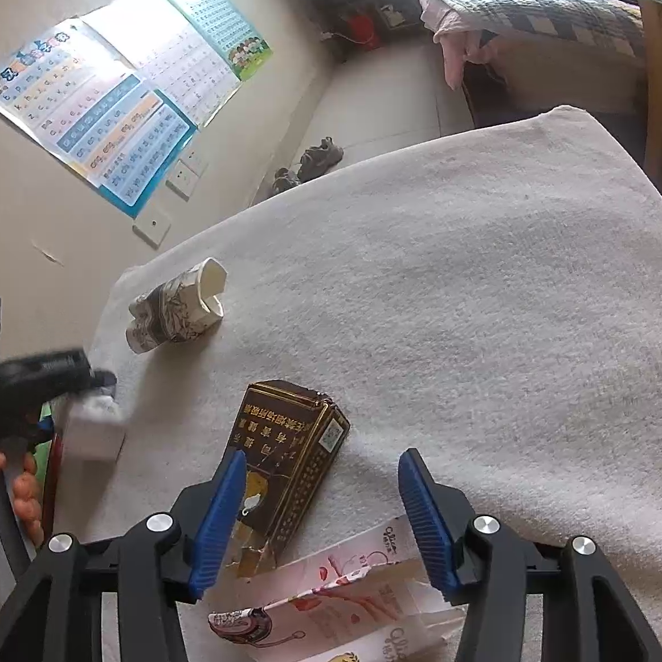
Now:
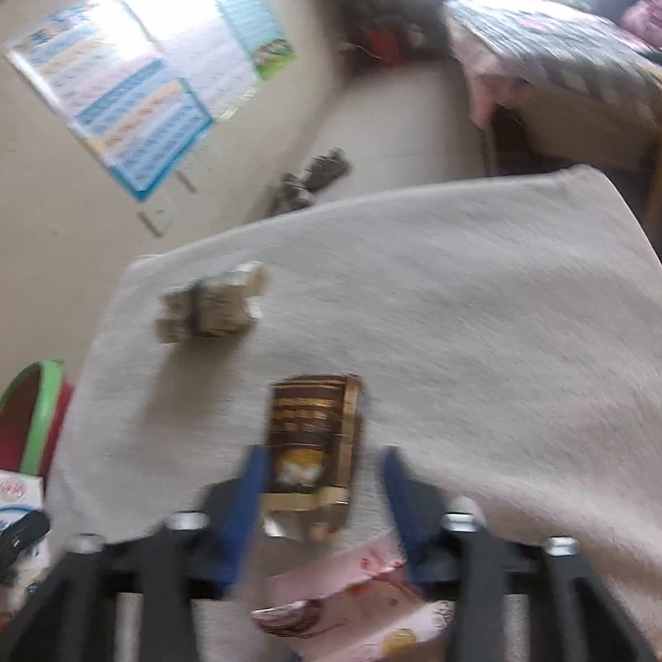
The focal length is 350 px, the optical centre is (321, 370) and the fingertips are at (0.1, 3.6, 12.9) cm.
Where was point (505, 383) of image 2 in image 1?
[484, 355]
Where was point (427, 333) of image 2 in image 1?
[391, 308]
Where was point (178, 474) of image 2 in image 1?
[156, 482]
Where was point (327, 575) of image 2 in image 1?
[279, 584]
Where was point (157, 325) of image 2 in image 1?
[128, 335]
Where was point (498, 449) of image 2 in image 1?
[479, 436]
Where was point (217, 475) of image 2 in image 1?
[191, 480]
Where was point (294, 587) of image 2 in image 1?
[251, 594]
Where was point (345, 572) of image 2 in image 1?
[301, 582]
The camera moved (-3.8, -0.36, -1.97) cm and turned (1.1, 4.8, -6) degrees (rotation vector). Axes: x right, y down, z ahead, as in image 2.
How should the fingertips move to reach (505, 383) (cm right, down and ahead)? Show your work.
In image 1: (484, 355)
Lens distortion: too large to triangulate
Estimated depth: about 16.8 cm
Right of the camera: about 9.8 cm
Down from the camera: about 0.7 cm
Offset = (right, down, depth) - fingertips = (9.8, 0.7, 16.8) - (0.1, 3.6, 12.9) = (9.7, -2.9, 3.9) cm
Between the fingers? no
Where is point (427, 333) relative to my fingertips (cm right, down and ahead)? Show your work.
In image 1: (391, 308)
Lens distortion: small
With the camera's turn undone = (391, 308) rotated by (-1.1, -4.8, 6) degrees = (366, 322)
Parallax in x = 366 - 427 = -61 px
Pixels from centre = 366 - 321 = 45 px
Depth = (focal length * move right - pixels from centre * move ahead) / parallax = (350 * (-3.8) - 45 * (-1.97)) / (-61) = (-1330 - (-88.65)) / (-61) = -1241.35 / (-61) = 20.3 cm
Right of the camera: about 6.4 cm
Down from the camera: about -2.2 cm
Offset = (right, down, depth) - fingertips = (6.4, -2.2, 20.3) - (0.1, 3.6, 12.9) = (6.3, -5.8, 7.4) cm
Between the fingers? no
